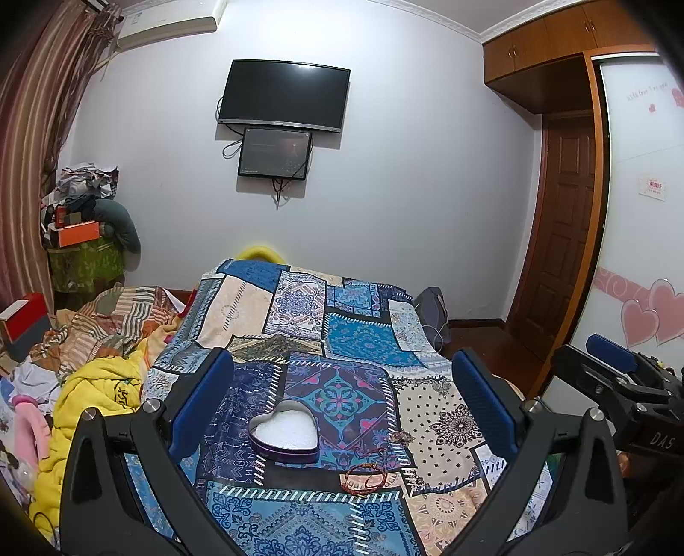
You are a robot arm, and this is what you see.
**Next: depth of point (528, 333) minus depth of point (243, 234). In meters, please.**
0.23

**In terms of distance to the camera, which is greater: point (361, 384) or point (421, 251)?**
point (421, 251)

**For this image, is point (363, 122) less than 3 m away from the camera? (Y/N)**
Y.

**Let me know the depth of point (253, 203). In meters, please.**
1.47

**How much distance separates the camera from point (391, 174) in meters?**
1.56

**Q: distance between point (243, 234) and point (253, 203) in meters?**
0.20

